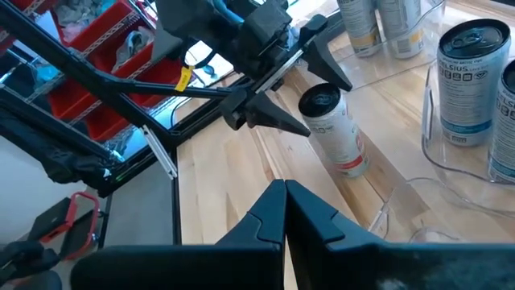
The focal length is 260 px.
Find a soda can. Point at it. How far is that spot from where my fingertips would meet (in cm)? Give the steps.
Where the fingertips would meet: pixel (288, 189), depth ≈ 10.9 cm
Soda can: pixel (365, 21), depth ≈ 47.7 cm
Forward = object depth - fingertip depth = 47.7 - 10.9 = 36.8 cm
Right of the fingertips ≈ 17.8 cm
Down from the fingertips ≈ -24.6 cm
Distance = √(forward² + right² + down²) = √(36.8² + 17.8² + (-24.6)²) = 47.7 cm
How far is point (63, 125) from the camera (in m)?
2.274
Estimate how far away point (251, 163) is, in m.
0.543
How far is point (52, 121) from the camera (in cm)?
221.3
